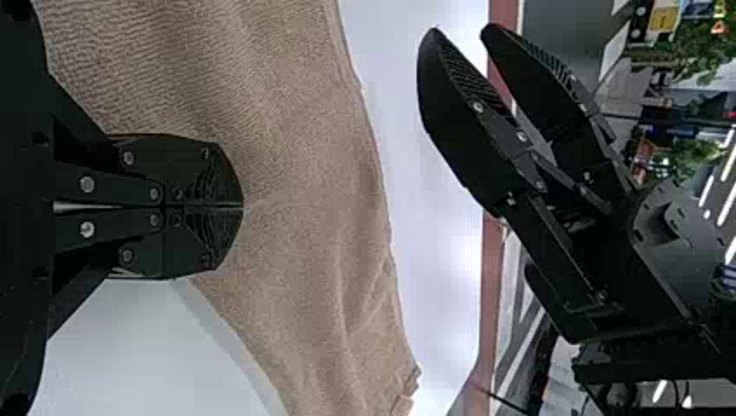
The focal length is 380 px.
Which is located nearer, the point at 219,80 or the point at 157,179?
the point at 157,179

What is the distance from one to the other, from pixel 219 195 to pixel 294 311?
0.468 ft

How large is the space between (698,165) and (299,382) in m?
12.311

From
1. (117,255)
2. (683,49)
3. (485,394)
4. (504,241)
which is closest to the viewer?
(117,255)

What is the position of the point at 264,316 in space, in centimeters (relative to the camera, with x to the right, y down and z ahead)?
(-7.5, 8.0, 27.2)

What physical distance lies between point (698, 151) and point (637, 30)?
446.6 cm

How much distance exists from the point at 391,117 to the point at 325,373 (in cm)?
24.0

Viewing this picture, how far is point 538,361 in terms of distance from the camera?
7.930 meters

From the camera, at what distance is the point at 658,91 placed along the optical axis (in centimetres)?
799.6

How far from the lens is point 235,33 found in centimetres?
20.5

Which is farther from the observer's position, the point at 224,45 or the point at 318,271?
the point at 318,271

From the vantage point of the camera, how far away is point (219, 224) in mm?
181

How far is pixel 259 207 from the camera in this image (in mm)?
247

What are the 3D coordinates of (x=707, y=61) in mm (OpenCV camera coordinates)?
(6083, -2605, 6686)

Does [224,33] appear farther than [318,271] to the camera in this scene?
No

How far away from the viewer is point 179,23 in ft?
0.603

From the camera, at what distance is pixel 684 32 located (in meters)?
6.892

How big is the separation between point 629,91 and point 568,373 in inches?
231.14

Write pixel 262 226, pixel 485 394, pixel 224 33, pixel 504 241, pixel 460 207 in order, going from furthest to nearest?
1. pixel 485 394
2. pixel 504 241
3. pixel 460 207
4. pixel 262 226
5. pixel 224 33

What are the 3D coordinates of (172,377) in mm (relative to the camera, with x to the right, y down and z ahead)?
(-123, 108, 235)

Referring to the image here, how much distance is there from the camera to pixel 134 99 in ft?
0.602

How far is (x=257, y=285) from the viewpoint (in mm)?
261

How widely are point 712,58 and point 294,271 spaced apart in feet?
30.414
